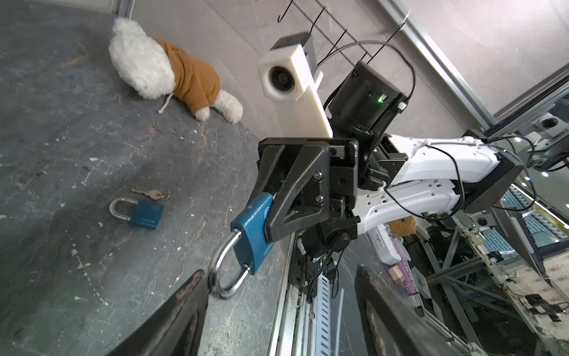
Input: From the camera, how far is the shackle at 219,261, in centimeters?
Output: 10.2
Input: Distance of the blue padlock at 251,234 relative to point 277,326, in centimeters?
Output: 29.4
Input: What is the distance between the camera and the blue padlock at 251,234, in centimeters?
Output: 11.6
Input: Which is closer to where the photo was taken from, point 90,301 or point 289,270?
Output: point 90,301
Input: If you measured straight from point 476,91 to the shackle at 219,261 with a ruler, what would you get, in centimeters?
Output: 74.3
